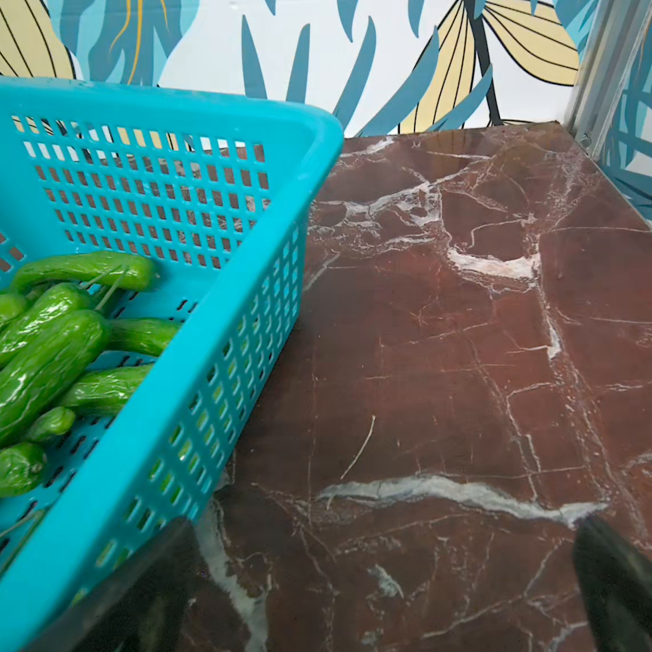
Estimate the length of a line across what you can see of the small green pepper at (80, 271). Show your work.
Physical size ~ 8.4 cm
Opposite edges: (17, 272), (154, 270)
Size in pixels = sqrt((154 - 17)**2 + (272 - 270)**2) = 137 px
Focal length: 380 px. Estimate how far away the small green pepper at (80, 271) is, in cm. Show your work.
Depth = focal length * physical size / size in pixels = 380 * 8.4 / 137 = 23.3 cm
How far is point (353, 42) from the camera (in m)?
0.373
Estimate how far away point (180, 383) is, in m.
0.111
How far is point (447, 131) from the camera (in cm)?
40.5
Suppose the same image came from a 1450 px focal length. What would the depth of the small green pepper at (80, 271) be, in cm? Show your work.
Depth = focal length * physical size / size in pixels = 1450 * 8.4 / 137 = 88.9 cm
